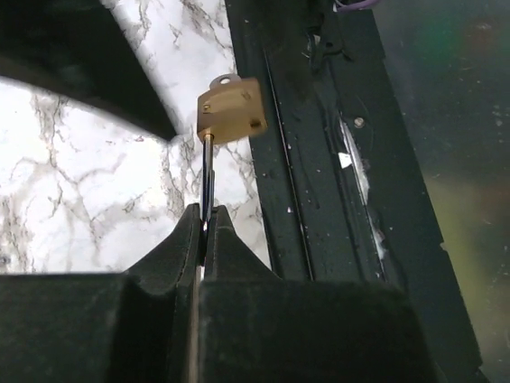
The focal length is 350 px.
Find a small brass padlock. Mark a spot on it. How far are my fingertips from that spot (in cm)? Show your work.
Where the fingertips would meet: at (208, 215), depth ≈ 14.9 cm
Small brass padlock: at (230, 109), depth ≈ 15.0 cm
Ahead = object depth - fingertip depth = 15.0 - 14.9 = 0.1 cm
Right of the fingertips ≈ 0.9 cm
Down from the fingertips ≈ -4.4 cm
Total distance = sqrt(ahead^2 + right^2 + down^2) = sqrt(0.1^2 + 0.9^2 + (-4.4)^2) = 4.5 cm
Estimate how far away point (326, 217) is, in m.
0.332
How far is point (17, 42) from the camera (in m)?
0.102
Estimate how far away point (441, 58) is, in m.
0.379
